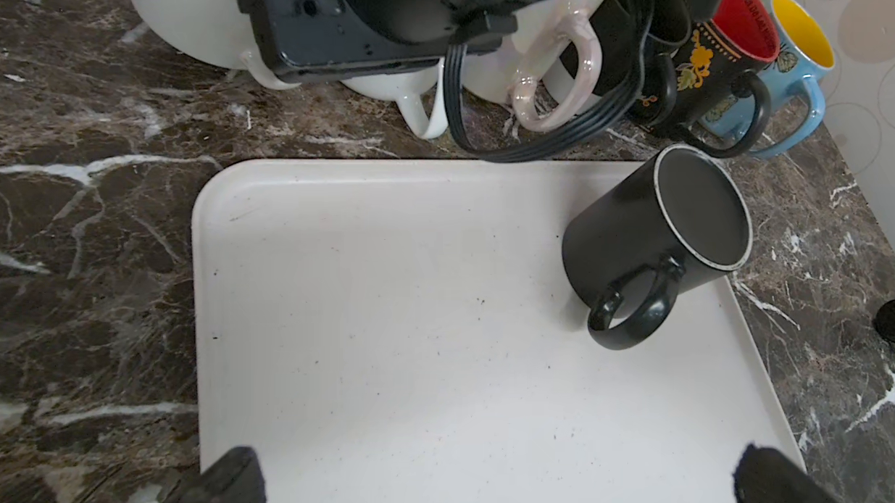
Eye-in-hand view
Viewing this image upside down (turned, not mirrored), which side of the black mug at (661,235) is the white ceramic mug at (501,76) on, right or left? Answer: right
Splitting the image down the middle, would the right piece hold more or less of the black mug at (661,235) than the left piece? Answer: more
